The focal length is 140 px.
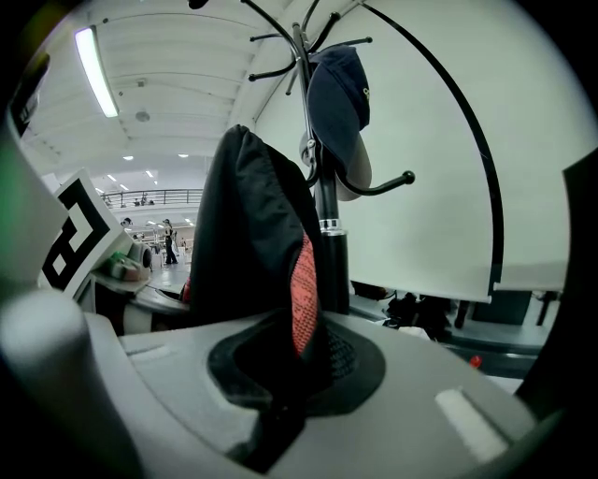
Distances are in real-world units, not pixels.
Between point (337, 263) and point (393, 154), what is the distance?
49.2 cm

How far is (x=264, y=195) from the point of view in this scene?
105mm

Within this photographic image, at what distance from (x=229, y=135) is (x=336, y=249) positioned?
17.3 cm

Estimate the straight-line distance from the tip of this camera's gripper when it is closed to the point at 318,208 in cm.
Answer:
13.7

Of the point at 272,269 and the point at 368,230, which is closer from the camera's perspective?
the point at 272,269

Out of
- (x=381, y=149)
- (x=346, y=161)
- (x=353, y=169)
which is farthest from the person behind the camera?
(x=381, y=149)

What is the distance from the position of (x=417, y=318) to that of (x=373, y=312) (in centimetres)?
34.4

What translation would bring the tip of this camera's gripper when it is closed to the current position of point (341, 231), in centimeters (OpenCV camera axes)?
(6.3, -6.2, 7.9)

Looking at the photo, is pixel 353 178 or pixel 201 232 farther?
pixel 353 178

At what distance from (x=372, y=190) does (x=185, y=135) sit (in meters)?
3.191

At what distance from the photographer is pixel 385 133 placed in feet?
1.360

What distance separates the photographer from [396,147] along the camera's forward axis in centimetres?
39.3

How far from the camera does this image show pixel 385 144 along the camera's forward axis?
424 millimetres

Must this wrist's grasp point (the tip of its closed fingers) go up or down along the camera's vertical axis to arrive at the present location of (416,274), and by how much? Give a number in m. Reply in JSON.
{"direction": "down", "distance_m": 0.068}

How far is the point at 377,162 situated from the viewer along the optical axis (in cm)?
46.5

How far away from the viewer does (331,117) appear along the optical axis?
0.423 feet

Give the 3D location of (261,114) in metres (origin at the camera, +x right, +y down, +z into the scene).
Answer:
(-0.500, -1.582, 1.435)

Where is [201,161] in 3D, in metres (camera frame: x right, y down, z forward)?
(-3.312, -2.566, 3.820)

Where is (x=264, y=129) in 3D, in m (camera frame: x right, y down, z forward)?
(-0.396, -1.218, 1.333)

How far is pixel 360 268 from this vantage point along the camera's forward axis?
1.848 feet

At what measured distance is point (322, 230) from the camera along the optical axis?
0.190 m

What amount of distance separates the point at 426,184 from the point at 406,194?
0.071m

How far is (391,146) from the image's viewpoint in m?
0.406

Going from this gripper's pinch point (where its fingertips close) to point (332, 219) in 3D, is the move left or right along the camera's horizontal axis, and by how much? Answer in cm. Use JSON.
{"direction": "right", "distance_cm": 5.1}

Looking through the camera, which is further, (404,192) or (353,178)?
(404,192)

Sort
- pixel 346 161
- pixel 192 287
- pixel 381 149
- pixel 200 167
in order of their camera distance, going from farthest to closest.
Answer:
pixel 200 167 > pixel 381 149 > pixel 346 161 > pixel 192 287

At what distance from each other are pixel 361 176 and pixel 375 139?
391 mm
